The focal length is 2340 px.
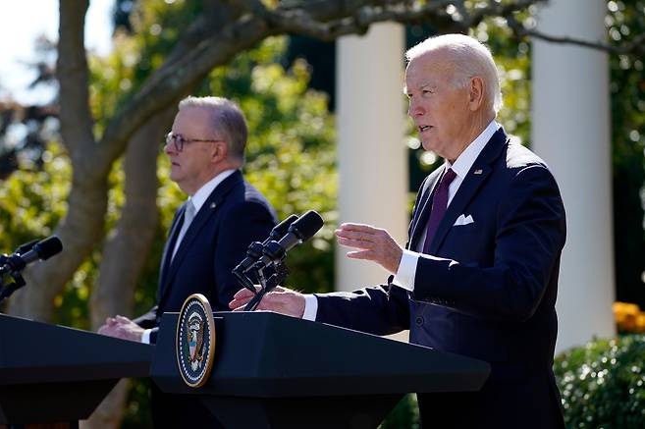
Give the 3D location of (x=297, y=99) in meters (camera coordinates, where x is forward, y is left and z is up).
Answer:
(49.56, 0.52, 2.43)

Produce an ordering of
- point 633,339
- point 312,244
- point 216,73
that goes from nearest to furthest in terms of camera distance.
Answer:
point 633,339 < point 312,244 < point 216,73

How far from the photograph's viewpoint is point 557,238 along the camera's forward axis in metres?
6.97

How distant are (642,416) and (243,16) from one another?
772cm

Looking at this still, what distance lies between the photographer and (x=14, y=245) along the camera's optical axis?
866 inches

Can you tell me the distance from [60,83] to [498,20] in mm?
7574

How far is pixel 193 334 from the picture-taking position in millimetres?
6723

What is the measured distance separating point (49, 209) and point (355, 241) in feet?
54.0

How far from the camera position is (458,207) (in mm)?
7328

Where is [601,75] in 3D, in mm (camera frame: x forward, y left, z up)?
(16610, -1977, 989)

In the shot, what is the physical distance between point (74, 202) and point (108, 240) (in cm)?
203

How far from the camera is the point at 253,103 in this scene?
45.2 metres

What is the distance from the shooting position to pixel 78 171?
50.1ft

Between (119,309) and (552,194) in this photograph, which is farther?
(119,309)

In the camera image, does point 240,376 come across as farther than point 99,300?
No

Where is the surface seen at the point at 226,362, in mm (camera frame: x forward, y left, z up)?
(6410, 263, -406)

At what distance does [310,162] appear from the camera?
27.0 m

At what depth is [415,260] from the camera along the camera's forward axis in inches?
265

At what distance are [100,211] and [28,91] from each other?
42756mm

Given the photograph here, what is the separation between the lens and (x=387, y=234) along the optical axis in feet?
21.8

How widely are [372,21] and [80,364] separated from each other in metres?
5.18

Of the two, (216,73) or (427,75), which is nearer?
(427,75)

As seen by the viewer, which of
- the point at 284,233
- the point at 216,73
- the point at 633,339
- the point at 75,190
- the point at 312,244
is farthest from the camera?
the point at 216,73
